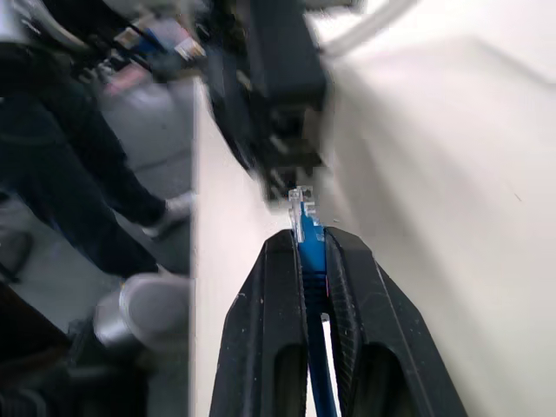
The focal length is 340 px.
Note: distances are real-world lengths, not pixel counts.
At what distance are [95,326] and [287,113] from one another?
0.347 meters

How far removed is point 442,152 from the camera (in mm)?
183

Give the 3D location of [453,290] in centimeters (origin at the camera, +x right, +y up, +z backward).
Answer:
(7.5, -3.4, -14.2)

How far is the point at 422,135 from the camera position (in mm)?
194

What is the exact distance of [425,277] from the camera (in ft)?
0.491

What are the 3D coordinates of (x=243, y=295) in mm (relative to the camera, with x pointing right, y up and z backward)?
(-6, -18, -70)

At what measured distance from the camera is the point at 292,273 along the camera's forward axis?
0.236 feet

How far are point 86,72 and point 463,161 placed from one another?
0.286 metres

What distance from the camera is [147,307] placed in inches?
13.81

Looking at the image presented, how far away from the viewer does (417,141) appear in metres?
0.194

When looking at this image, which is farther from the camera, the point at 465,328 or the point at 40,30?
the point at 40,30

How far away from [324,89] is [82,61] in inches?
9.87

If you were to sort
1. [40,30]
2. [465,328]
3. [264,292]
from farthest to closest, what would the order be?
[40,30], [465,328], [264,292]

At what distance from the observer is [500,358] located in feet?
0.404

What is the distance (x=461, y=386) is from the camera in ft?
0.403

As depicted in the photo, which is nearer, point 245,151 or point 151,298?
point 245,151

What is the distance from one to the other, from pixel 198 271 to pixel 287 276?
5.46 inches

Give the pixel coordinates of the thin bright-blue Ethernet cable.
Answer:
(309,243)
